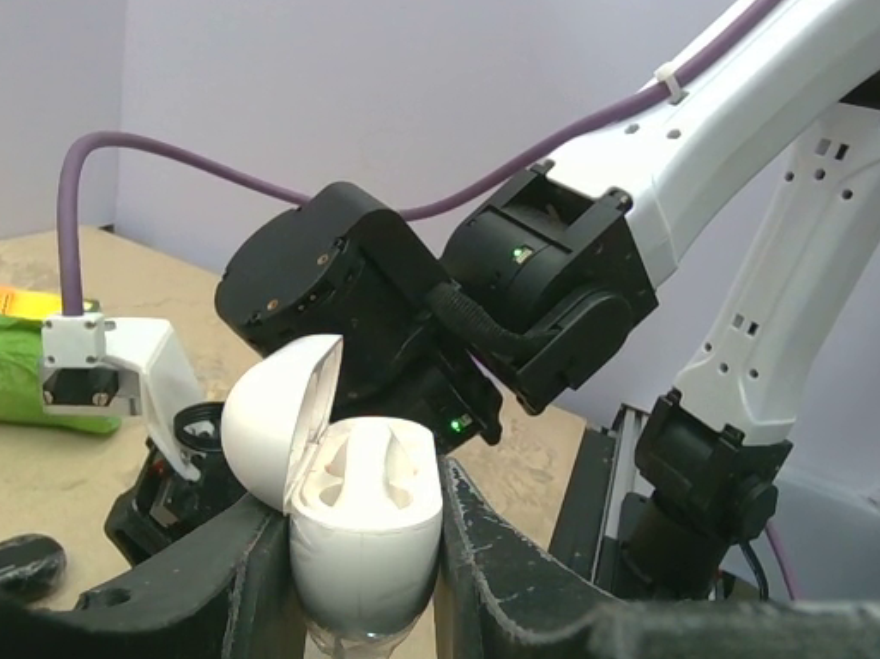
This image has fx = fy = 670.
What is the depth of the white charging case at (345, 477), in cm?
11.2
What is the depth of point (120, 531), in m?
0.253
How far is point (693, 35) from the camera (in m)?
0.622
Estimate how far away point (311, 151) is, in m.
0.804
